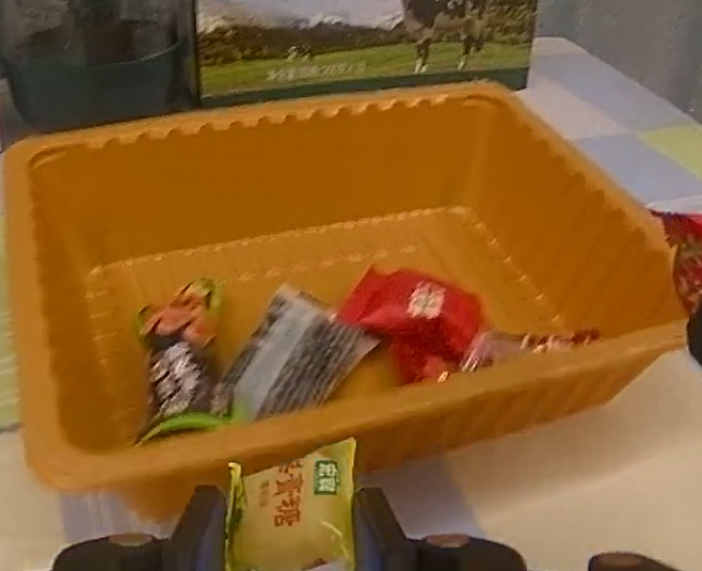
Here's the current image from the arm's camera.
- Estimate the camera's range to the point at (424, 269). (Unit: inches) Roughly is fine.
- approx. 16 inches
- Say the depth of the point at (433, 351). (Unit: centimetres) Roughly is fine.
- approx. 34 centimetres
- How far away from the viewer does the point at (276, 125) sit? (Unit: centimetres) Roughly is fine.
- approx. 39 centimetres
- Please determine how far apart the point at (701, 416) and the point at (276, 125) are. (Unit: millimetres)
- approx. 247 millimetres
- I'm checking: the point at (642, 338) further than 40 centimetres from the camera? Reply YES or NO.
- NO
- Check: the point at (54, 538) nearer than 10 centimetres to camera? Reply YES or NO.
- NO
